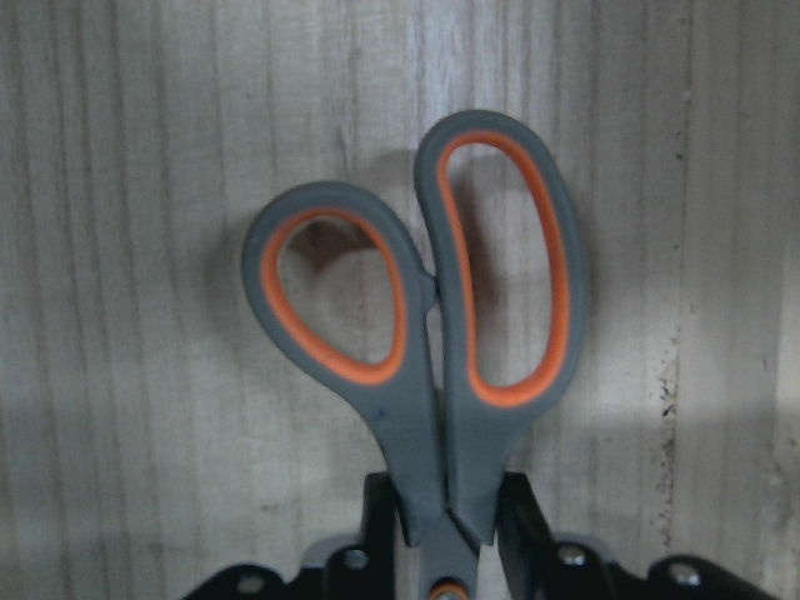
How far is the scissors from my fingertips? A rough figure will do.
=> 2 cm.
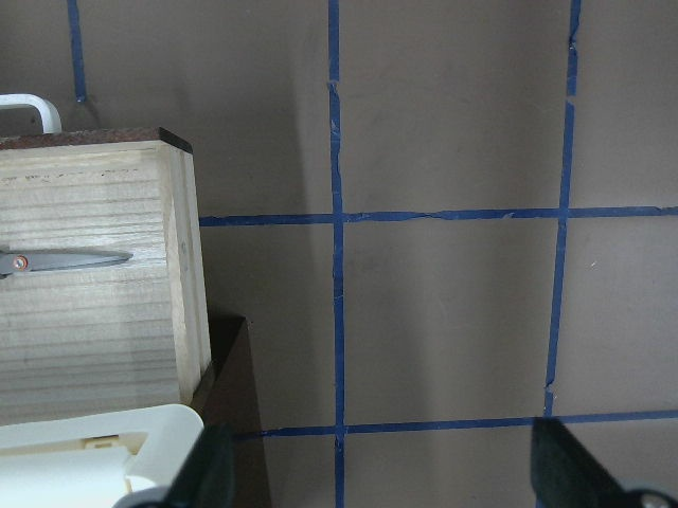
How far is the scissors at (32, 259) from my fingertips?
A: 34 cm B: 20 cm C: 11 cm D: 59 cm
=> A
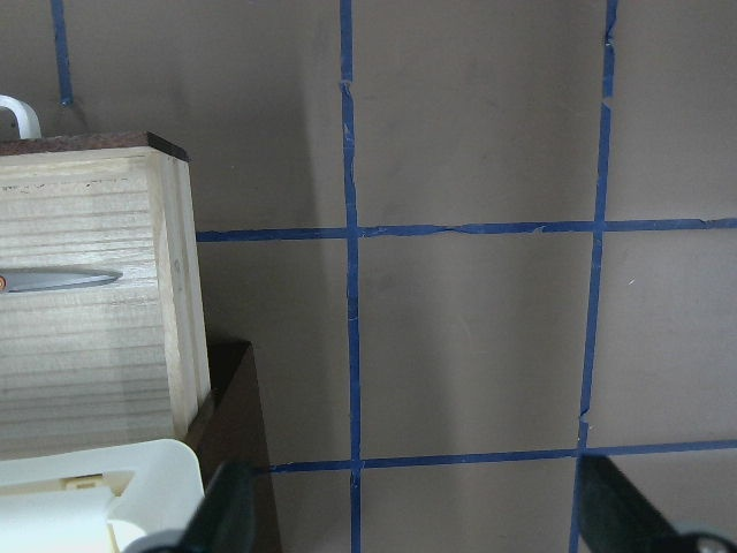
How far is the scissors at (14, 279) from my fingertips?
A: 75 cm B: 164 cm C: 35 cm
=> C
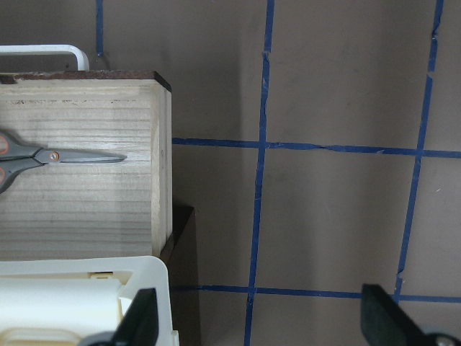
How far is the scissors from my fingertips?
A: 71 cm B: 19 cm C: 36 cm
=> C
